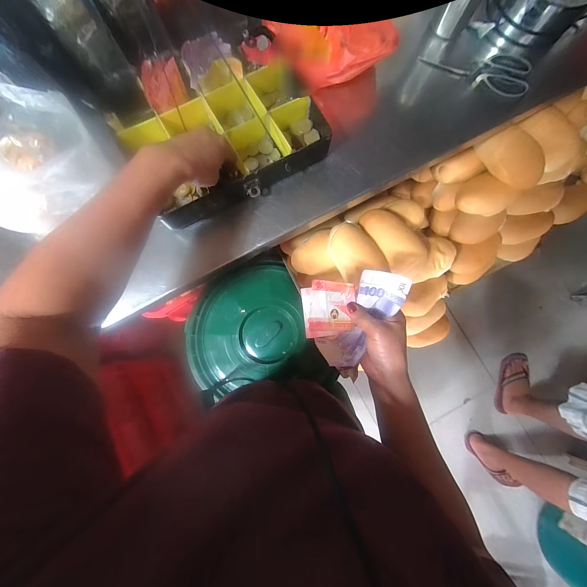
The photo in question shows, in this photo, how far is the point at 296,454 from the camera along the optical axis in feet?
0.69

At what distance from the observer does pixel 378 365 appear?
1.044 ft

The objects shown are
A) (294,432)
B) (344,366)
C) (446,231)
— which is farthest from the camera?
(446,231)

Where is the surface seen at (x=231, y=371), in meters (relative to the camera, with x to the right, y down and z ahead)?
(-0.166, 0.207, 0.674)

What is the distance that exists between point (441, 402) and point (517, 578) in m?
0.69

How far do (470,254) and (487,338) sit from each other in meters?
0.75

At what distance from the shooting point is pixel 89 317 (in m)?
0.23

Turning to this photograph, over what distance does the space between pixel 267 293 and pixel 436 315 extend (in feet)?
1.40

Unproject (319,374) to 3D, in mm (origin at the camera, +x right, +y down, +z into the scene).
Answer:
(69, 213, 662)

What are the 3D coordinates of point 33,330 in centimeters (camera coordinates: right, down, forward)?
(-19.9, 2.9, 19.4)

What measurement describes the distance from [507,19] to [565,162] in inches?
11.43

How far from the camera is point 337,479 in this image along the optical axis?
192 millimetres

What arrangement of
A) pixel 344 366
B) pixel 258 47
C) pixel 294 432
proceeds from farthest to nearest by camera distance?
1. pixel 258 47
2. pixel 344 366
3. pixel 294 432

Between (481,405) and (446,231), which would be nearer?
(446,231)

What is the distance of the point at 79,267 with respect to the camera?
0.720 feet

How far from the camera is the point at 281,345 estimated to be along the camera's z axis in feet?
2.29

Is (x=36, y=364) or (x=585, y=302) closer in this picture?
(x=36, y=364)

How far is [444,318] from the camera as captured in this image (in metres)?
0.63

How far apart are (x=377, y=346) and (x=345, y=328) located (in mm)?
49

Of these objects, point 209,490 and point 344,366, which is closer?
point 209,490

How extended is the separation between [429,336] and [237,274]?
53.2 cm

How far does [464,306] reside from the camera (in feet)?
3.80

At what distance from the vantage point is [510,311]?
1145 millimetres
